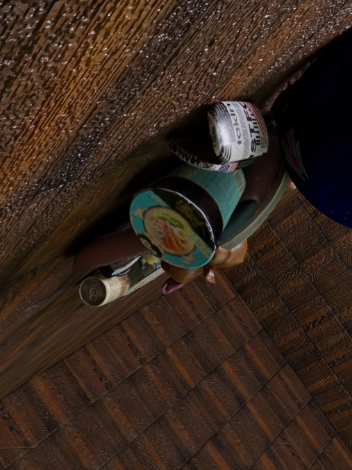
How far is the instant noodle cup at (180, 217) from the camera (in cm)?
75.0
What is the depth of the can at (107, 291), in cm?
117.8
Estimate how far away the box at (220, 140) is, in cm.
68.9
